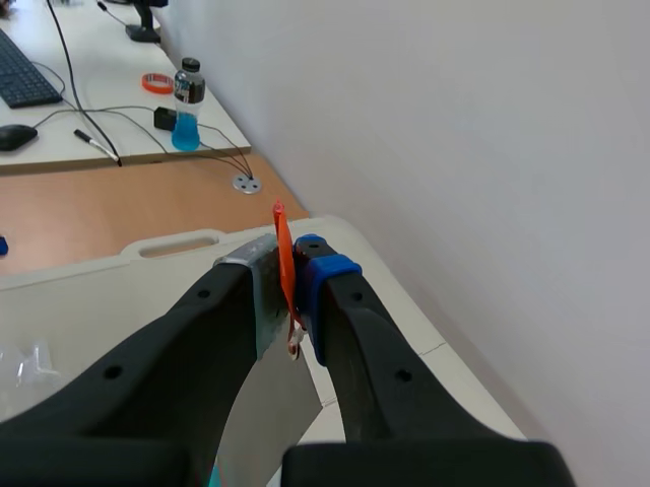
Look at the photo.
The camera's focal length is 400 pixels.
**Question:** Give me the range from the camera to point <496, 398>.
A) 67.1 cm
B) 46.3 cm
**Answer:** A

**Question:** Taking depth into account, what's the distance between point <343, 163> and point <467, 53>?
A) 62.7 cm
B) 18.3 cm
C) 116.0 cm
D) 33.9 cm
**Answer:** D

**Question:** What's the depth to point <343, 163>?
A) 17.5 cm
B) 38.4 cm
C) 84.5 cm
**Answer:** C

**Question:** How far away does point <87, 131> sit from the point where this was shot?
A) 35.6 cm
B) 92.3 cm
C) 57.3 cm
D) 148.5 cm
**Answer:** B

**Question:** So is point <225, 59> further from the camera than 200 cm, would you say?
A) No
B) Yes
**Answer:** A

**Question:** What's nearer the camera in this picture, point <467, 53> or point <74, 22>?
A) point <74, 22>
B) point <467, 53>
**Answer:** B

